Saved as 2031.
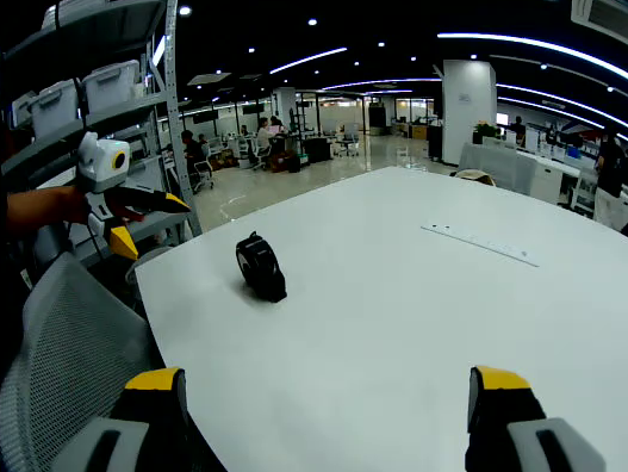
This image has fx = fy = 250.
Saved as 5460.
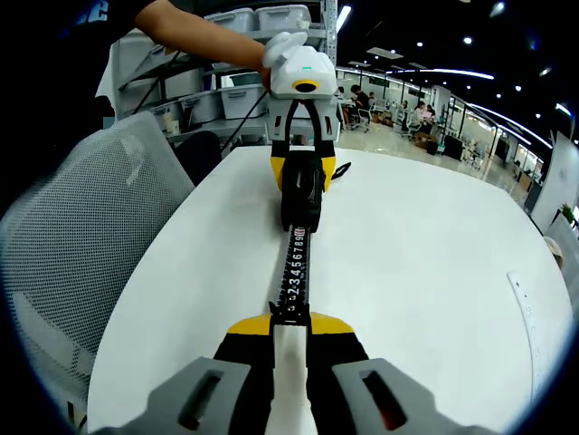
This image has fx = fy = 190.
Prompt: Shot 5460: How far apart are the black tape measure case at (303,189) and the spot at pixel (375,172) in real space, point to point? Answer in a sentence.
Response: The black tape measure case at (303,189) and the spot at pixel (375,172) are 10.6 inches apart.

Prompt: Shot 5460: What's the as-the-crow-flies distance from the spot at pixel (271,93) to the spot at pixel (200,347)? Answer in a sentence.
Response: A string stretched from the spot at pixel (271,93) to the spot at pixel (200,347) would measure 11.7 inches.

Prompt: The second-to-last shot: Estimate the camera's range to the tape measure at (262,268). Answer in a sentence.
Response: The range from the camera to the tape measure at (262,268) is 14.4 inches.

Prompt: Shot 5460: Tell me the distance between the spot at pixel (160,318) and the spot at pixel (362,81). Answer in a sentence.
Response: Measured point to point, the spot at pixel (160,318) and the spot at pixel (362,81) are 255.0 inches apart.

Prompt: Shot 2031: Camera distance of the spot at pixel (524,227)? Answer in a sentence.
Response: The z-distance from the camera to the spot at pixel (524,227) is 20.5 inches.

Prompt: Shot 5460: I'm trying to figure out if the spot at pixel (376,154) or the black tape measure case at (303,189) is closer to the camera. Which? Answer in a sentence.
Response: Checking the spot at pixel (376,154) against the black tape measure case at (303,189), the one with less depth is the black tape measure case at (303,189).

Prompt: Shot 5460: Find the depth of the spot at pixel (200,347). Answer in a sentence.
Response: By my estimate, the spot at pixel (200,347) is 4.9 inches from the camera.

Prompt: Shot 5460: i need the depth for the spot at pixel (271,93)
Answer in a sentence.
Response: Relative to the camera, the spot at pixel (271,93) sits at a depth of 8.3 inches.

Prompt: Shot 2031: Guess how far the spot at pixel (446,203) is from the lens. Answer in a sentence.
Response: From where the picture was taken, the spot at pixel (446,203) is about 27.6 inches away.

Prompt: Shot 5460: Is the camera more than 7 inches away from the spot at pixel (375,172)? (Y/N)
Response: Y

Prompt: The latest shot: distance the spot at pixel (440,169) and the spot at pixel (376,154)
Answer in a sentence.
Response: The distance from the spot at pixel (440,169) to the spot at pixel (376,154) is 9.4 inches.

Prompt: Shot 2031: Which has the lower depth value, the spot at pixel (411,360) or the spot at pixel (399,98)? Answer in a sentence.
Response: Of the spot at pixel (411,360) and the spot at pixel (399,98), the camera is closer to the spot at pixel (411,360).

